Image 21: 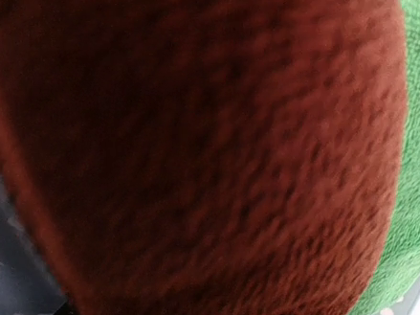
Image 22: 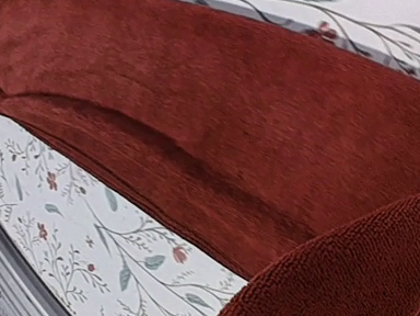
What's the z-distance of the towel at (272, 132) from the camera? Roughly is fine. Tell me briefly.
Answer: Somewhere near 8 inches.
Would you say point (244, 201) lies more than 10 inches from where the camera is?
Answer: no
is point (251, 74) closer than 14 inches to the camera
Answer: yes
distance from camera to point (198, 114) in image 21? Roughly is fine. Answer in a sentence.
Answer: Point (198, 114) in image 21 sits about 2 inches away.
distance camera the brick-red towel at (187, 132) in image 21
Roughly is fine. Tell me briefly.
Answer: Looks like 2 inches.
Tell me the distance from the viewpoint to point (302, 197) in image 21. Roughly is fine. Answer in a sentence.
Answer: I'd say 2 inches.
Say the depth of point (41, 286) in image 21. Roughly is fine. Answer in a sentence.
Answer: It's 3 inches away.
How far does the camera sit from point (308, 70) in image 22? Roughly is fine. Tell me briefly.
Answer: Roughly 7 inches from the viewpoint.
